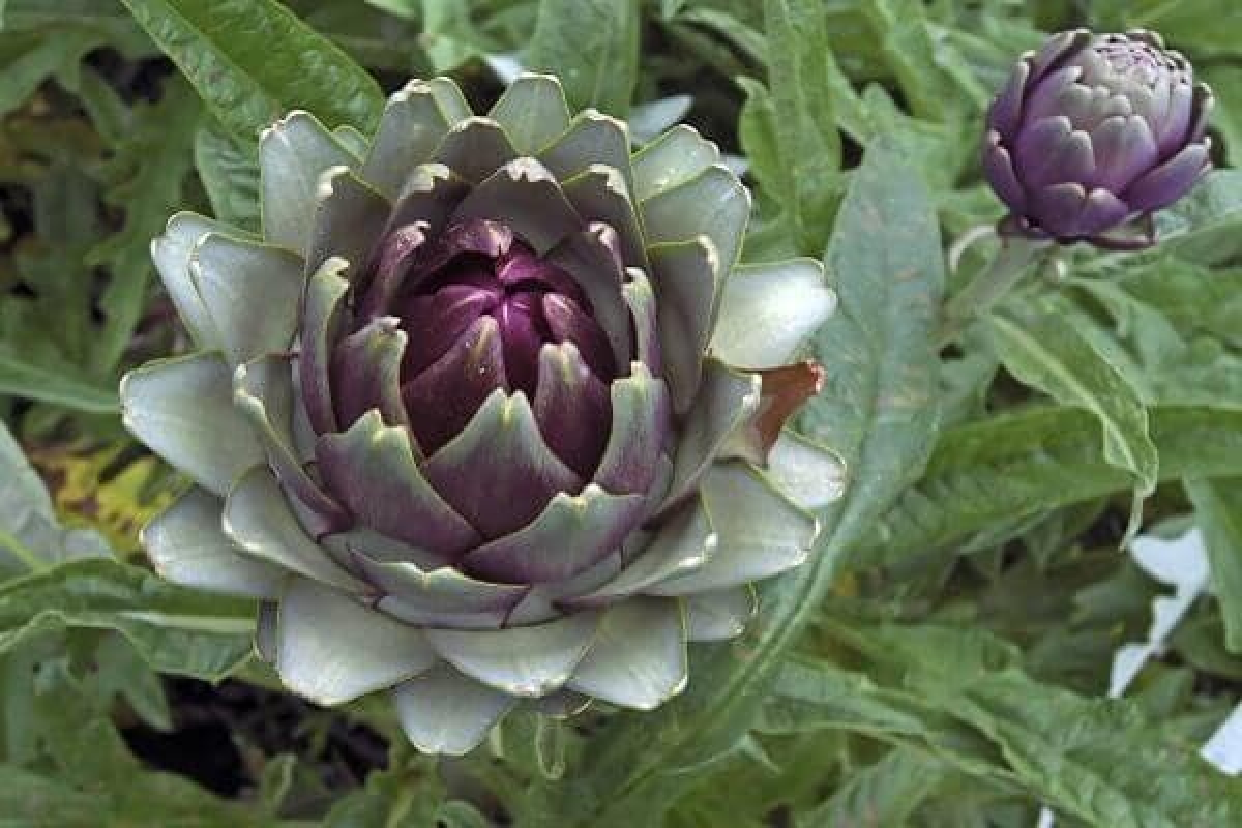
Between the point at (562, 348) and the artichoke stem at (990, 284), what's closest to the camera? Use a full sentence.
Between the artichoke stem at (990, 284) and the point at (562, 348), the nearer to the camera turns out to be the point at (562, 348).

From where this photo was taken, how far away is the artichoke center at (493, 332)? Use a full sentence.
The distance from the camera to the artichoke center at (493, 332) is 47.1 cm.

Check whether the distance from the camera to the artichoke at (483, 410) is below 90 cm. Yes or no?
yes

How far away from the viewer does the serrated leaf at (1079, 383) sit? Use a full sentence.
From the viewpoint of this photo, the serrated leaf at (1079, 383) is 60.9 cm away.

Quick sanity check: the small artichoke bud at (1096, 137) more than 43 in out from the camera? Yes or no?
no

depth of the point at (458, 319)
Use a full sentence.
The estimated depth of the point at (458, 319) from the camera is 47.6 cm.

